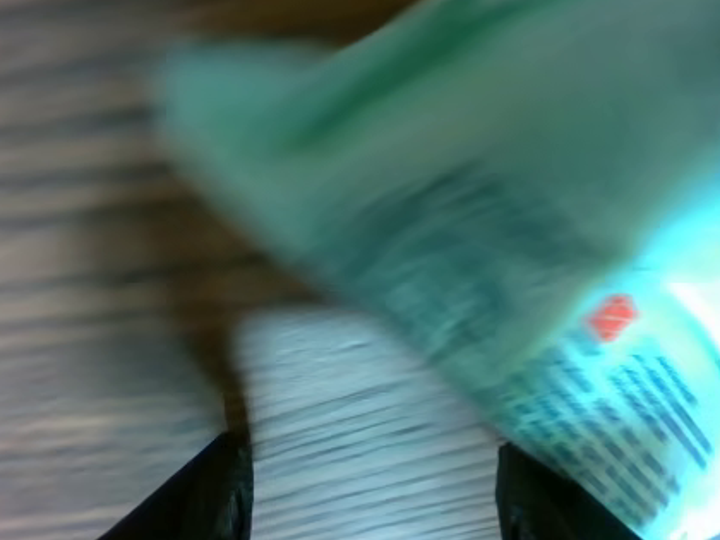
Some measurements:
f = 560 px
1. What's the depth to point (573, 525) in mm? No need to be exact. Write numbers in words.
sixty-three millimetres
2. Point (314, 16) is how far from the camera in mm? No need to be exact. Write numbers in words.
sixty-nine millimetres
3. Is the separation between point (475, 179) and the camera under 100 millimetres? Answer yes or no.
yes
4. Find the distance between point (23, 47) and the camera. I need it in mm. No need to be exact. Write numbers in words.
sixty-nine millimetres
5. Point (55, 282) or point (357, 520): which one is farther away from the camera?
point (357, 520)
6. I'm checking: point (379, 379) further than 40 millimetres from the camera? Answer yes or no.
yes
